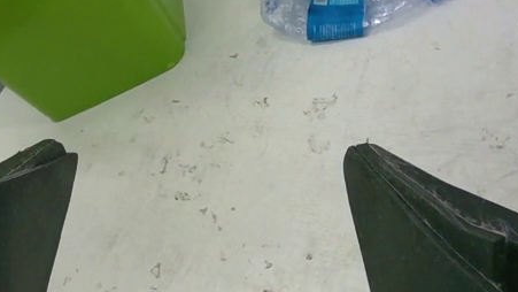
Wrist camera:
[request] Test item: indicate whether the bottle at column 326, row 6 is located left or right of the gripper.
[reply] Right for the bottle at column 326, row 6.
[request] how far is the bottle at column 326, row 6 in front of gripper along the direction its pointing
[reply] Approx. 35.1 cm.
